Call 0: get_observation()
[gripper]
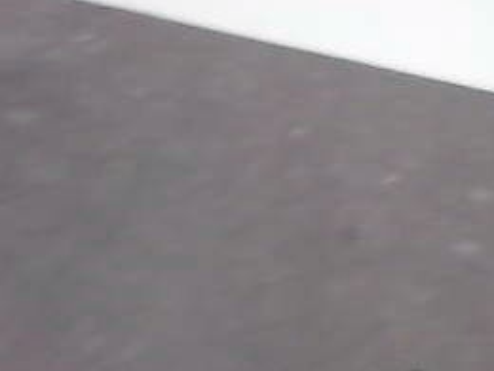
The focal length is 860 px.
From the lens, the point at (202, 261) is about 18.5 in away.
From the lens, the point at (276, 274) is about 18.5 in away.
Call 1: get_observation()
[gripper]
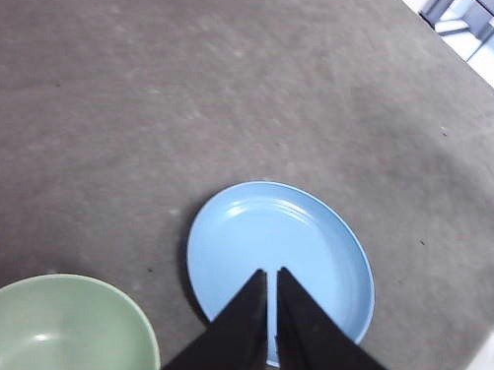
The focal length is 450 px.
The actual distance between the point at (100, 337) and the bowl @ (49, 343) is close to 1.6 in.
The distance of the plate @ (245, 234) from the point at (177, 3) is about 16.1 in.
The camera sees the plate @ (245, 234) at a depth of 18.6 in.
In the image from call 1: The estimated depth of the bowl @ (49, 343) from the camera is 14.2 in.
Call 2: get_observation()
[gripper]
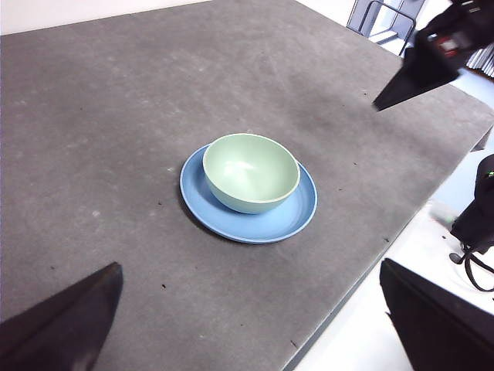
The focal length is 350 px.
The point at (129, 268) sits 16.1 in from the camera.
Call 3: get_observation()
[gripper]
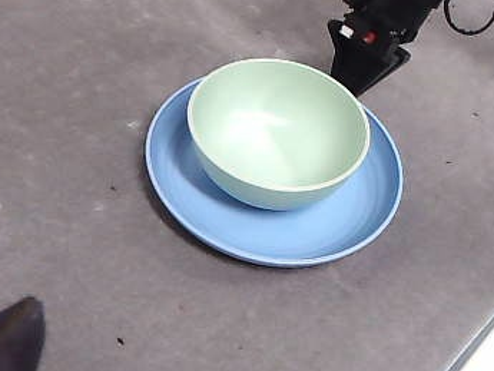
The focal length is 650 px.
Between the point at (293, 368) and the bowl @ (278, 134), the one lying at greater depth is the bowl @ (278, 134).
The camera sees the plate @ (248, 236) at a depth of 18.5 in.
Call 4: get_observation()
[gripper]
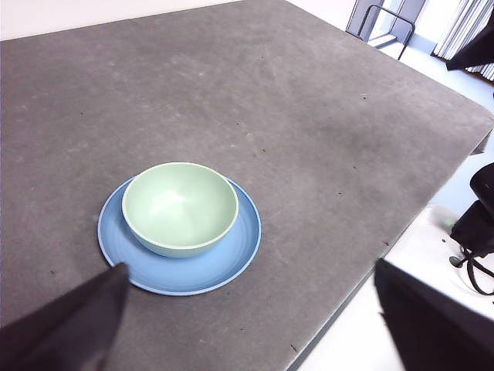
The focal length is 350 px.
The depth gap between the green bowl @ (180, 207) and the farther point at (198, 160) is 3.2 in.
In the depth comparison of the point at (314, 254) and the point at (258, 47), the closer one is the point at (314, 254).
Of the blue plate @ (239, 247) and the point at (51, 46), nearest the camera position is the blue plate @ (239, 247).
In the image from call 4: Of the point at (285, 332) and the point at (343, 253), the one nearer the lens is the point at (285, 332).
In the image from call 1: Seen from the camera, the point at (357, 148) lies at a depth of 25.1 in.
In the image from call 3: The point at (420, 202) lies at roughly 20.7 in from the camera.
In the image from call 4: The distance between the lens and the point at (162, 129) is 23.6 in.
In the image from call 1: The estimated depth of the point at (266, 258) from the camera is 18.2 in.
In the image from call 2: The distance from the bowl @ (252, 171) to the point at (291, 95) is 10.7 in.
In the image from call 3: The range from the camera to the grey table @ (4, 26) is 23.3 in.
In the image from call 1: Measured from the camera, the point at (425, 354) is 18.5 in away.
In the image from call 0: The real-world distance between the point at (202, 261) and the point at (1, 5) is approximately 13.7 in.
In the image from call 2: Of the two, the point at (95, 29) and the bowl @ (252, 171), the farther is the point at (95, 29).
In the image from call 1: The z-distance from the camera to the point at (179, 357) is 3.2 in.
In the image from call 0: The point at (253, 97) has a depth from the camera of 25.9 in.
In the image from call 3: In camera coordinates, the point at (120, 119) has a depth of 21.2 in.
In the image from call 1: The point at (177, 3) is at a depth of 27.1 in.
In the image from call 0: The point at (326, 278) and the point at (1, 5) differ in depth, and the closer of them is the point at (326, 278).
